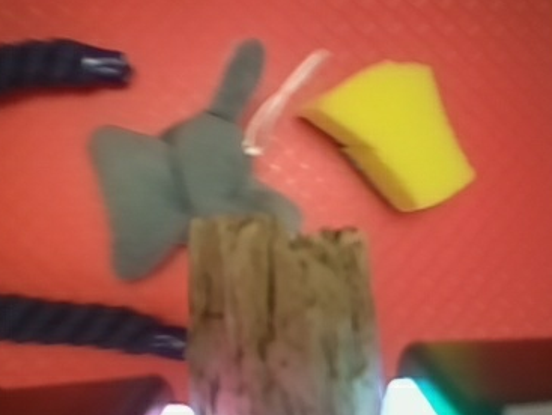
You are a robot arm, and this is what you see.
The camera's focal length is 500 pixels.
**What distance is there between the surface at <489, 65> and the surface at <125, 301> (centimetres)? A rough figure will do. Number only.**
18

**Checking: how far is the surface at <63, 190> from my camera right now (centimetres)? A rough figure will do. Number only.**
19

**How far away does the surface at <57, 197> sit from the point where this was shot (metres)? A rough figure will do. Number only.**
0.19

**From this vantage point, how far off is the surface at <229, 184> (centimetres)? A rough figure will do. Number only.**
15

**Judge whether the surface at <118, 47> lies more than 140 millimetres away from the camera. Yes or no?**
Yes.

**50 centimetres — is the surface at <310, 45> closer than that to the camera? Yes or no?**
Yes.

